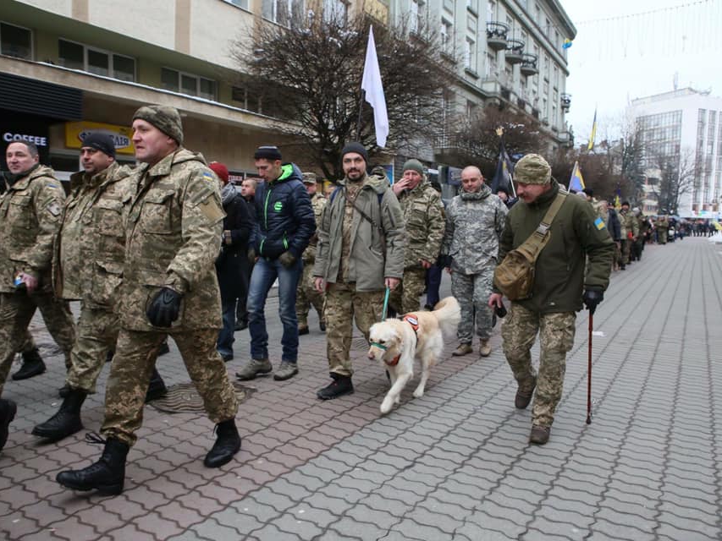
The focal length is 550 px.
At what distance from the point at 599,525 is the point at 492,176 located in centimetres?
2779

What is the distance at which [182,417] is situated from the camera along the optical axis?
454 cm

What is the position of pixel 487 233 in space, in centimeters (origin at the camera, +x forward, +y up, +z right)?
(682, 45, 156)

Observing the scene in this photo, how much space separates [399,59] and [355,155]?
11705 mm

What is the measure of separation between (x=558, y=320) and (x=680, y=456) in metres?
1.30

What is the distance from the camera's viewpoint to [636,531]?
9.96 feet

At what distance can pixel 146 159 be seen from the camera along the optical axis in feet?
11.1

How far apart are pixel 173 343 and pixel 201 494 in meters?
4.17

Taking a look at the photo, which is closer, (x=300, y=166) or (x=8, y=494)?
(x=8, y=494)

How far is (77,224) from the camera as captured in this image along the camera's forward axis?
4.26 metres

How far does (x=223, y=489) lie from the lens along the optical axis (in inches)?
132

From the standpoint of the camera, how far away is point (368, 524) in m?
3.02

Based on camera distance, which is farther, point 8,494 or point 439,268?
point 439,268

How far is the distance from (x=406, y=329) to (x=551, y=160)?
35112 mm

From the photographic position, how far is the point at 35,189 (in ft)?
14.8

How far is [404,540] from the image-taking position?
2869mm

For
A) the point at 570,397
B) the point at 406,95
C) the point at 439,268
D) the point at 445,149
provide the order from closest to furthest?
the point at 570,397 < the point at 439,268 < the point at 406,95 < the point at 445,149

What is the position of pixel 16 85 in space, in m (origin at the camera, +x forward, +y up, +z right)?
(12.42, 4.24, -7.90)

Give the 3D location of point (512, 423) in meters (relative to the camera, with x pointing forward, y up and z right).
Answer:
(4.65, -1.29, 1.27)

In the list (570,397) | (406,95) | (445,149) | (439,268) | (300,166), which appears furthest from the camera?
(445,149)

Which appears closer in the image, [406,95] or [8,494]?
[8,494]

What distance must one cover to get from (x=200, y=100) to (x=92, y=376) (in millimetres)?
14258

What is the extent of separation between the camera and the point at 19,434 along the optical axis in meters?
4.10
